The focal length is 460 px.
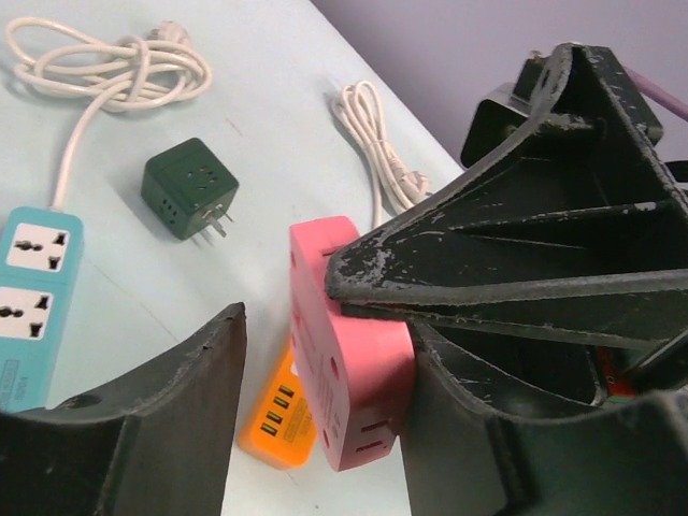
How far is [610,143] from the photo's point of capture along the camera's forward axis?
130mm

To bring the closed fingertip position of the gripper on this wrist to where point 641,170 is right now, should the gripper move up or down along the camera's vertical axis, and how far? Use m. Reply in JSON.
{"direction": "up", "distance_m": 0.041}

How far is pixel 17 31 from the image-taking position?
1.339ft

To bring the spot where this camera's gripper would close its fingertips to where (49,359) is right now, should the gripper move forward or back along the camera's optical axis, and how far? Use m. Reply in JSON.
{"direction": "forward", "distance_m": 0.141}

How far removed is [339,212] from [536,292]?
0.403m

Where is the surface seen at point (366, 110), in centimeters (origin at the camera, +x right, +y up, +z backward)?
(2.5, 17.5, -54.9)

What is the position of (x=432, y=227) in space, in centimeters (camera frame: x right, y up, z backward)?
(2.1, 0.7, -11.3)

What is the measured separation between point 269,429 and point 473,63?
500mm

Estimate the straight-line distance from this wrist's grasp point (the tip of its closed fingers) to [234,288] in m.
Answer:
0.269

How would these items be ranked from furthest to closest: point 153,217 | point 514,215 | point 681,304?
point 153,217
point 514,215
point 681,304

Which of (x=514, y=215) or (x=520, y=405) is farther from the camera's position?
(x=514, y=215)

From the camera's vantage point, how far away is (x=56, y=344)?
0.301m

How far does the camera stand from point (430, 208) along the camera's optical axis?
116 mm

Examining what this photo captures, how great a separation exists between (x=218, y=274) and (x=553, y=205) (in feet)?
1.065

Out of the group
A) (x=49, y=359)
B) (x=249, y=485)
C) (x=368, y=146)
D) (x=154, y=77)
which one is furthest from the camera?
(x=368, y=146)

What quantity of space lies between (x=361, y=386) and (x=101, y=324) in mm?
305

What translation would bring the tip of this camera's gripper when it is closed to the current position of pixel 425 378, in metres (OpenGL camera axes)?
(0.026, -0.006, 0.052)

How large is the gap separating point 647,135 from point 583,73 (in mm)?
33

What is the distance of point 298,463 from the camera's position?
33.4cm

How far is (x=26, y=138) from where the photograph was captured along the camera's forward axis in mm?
373

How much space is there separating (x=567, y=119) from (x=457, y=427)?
0.325 feet

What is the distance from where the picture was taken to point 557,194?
0.127m

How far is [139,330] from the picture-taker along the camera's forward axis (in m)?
0.351

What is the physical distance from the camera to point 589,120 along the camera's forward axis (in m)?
0.135

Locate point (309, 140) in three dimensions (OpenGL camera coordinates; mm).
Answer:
(-40, 133, -520)

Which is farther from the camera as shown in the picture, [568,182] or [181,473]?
[568,182]

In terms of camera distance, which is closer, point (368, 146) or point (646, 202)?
point (646, 202)
